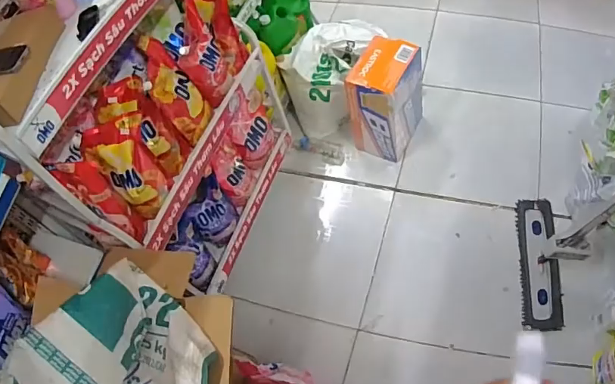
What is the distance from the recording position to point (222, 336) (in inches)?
32.44

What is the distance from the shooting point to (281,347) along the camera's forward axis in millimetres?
1471

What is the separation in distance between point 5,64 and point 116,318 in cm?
57.0

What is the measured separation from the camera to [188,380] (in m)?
0.790

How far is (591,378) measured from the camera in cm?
112.5

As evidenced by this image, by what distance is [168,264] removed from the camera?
94.0cm

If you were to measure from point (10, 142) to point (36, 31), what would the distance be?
0.305 m

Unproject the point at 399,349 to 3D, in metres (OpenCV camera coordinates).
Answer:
(0.271, 0.483, 1.348)

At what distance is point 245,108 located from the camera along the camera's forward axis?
1463mm

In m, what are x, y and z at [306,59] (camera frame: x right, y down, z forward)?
(-0.005, -0.483, 1.673)

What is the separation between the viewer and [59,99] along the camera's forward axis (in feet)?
2.639

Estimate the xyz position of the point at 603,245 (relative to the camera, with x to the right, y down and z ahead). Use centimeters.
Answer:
(101.2, 20.3, 137.5)

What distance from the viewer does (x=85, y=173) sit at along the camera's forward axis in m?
0.889

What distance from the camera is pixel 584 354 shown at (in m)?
1.173
